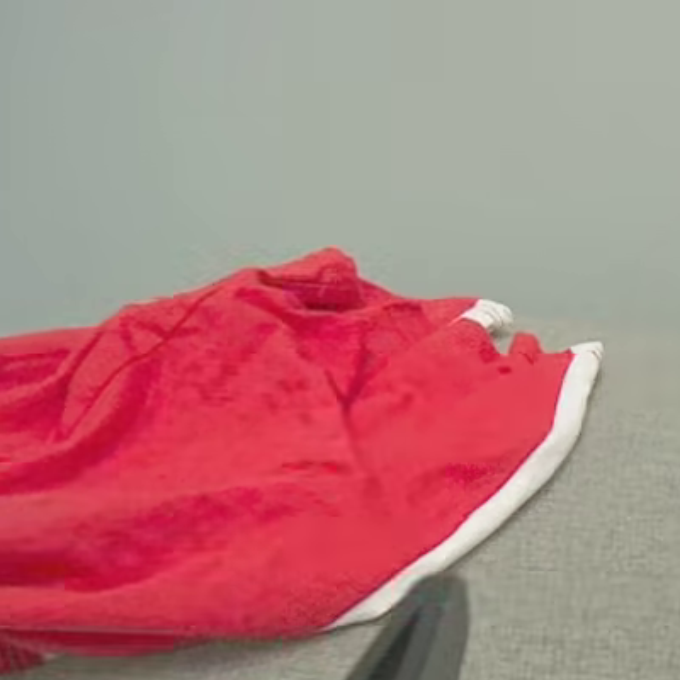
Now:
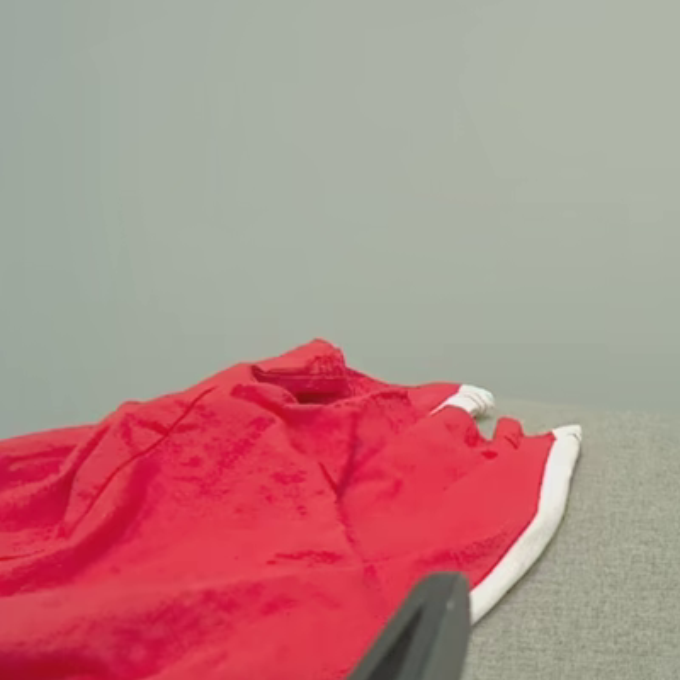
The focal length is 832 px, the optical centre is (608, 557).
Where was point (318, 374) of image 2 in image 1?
[329, 284]
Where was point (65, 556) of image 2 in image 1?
[60, 459]
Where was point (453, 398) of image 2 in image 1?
[468, 312]
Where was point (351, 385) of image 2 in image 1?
[362, 295]
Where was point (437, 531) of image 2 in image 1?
[446, 445]
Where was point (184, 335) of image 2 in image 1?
[199, 251]
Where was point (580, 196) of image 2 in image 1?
[610, 108]
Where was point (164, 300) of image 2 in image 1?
[178, 213]
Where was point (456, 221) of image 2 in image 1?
[479, 134]
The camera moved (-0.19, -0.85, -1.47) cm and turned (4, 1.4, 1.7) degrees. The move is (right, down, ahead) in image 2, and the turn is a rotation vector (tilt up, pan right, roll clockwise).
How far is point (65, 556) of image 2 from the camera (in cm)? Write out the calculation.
In image 1: (60, 459)
Lens distortion: too large to triangulate
Depth ~ 29.0 cm
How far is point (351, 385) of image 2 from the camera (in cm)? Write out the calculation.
In image 1: (362, 295)
Lens distortion: small
With the camera's turn undone = (362, 295) rotated by (-4, -1.4, -1.7) degrees = (338, 363)
Disparity in y = 363 - 385 = -22 px
Pixels from centre = 363 - 557 = -194 px
Depth = (focal length * move down - pixels from centre * move ahead) / disparity = (832 * (-0.85) - (-194) * (-1.47)) / (-22) = (-707.2 - 285.18) / (-22) = -992.38 / (-22) = 45.1 cm
